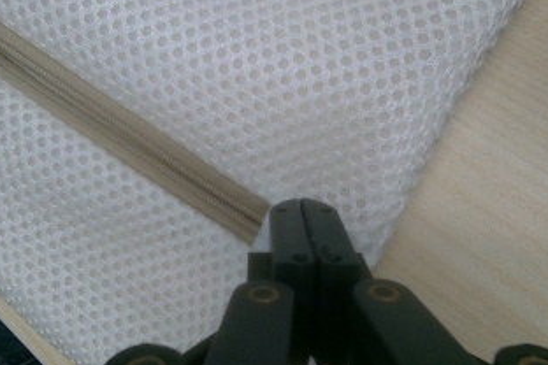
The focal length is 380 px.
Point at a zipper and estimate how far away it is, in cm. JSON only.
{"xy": [129, 137], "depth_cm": 11.1}
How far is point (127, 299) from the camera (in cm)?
12.1
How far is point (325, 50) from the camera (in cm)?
11.0
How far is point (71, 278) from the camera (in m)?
0.126
